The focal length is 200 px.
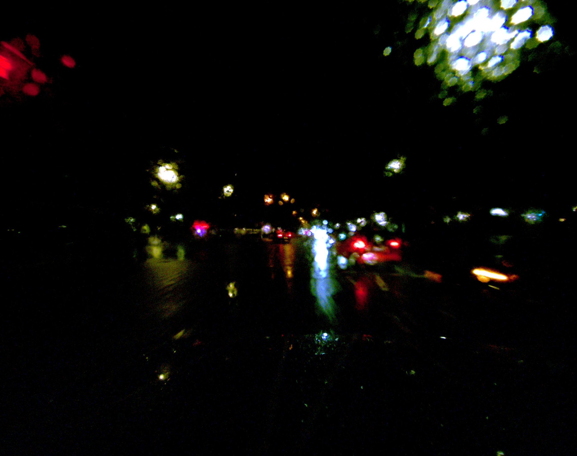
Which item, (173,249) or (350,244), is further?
(173,249)

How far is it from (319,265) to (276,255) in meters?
5.01

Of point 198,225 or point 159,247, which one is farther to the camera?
point 198,225

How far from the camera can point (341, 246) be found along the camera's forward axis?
9.09 m

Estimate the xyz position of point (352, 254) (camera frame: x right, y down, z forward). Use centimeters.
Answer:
(222, 87, 717)

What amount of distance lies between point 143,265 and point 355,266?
383 inches

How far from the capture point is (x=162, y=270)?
28.1 ft

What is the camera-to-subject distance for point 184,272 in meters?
8.01

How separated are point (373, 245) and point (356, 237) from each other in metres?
0.66

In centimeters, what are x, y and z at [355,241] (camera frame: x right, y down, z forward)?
(247, 41, 760)

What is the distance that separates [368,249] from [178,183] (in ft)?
246

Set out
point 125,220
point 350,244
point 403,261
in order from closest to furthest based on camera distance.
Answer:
1. point 403,261
2. point 350,244
3. point 125,220

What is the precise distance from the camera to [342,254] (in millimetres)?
8878

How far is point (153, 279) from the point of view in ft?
23.1

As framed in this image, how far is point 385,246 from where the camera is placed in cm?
698

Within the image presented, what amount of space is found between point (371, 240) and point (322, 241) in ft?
49.2

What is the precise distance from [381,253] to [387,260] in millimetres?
334

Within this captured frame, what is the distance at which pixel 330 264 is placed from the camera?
8972 mm

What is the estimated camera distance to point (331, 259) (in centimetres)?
1043

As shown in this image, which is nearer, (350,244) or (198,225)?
(350,244)

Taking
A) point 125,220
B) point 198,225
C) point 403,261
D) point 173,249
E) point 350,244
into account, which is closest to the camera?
point 403,261

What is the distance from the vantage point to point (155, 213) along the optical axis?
65.0 meters

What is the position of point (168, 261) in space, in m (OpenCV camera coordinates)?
(-7.24, 1.84, 12.15)
